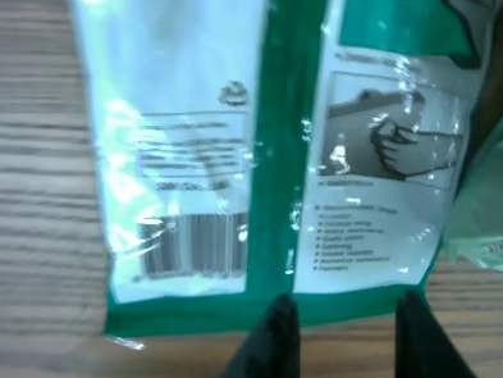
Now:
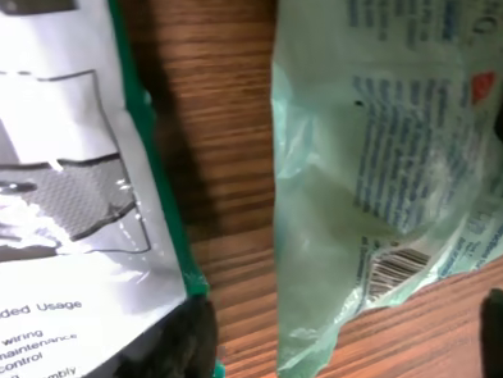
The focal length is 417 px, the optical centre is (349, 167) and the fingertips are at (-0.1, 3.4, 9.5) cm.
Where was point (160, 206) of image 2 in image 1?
[461, 168]
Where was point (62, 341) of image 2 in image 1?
[374, 233]
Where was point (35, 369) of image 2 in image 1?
[358, 244]
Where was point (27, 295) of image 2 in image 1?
[378, 199]
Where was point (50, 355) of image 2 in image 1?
[366, 239]
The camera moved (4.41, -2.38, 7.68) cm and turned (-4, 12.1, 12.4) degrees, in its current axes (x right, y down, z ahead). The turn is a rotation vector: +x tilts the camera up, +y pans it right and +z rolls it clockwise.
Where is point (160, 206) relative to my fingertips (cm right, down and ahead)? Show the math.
In image 1: (461, 168)
Lens distortion: small
With the camera's turn undone = (461, 168) rotated by (4, -12.1, -12.4) degrees = (366, 125)
Parallax in x = 366 − 160 = 206 px
Pixels from centre = 366 − 349 = 17 px
Depth = (focal length × move right − pixels from centre × move ahead) / parallax = (417 × 4.41 − 17 × 7.68) / 206 = (1838.97 − 130.56) / 206 = 1708.41 / 206 = 8.3 cm
Right of the camera = (x − centre x) × depth / focal length = (160 − 349) × 8.3 / 417 = -3.8 cm
Down from the camera = (y − centre y) × depth / focal length = (206 − 167) × 8.3 / 417 = 0.8 cm
Offset = (right, down, depth) − fingertips = (-3.8, 0.8, 8.3) − (-0.1, 3.4, 9.5) = (-3.7, -2.6, -1.2) cm
Would closing now pinch that exact spot? no
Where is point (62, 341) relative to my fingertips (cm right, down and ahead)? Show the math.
In image 1: (374, 233)
Lens distortion: small
With the camera's turn undone = (374, 233) rotated by (4, -12.1, -12.4) degrees = (297, 207)
Parallax in x = 297 − 62 = 235 px
Pixels from centre = 297 − 349 = -52 px
Depth = (focal length × move right − pixels from centre × move ahead) / parallax = (417 × 4.41 − (-52) × 7.68) / 235 = (1838.97 − (-399.36)) / 235 = 2238.33 / 235 = 9.5 cm
Right of the camera = (x − centre x) × depth / focal length = (62 − 349) × 9.5 / 417 = -6.5 cm
Down from the camera = (y − centre y) × depth / focal length = (341 − 167) × 9.5 / 417 = 4.0 cm
Offset = (right, down, depth) − fingertips = (-6.5, 4.0, 9.5) − (-0.1, 3.4, 9.5) = (-6.4, 0.6, 0.0) cm
Would closing now pinch that exact spot? no
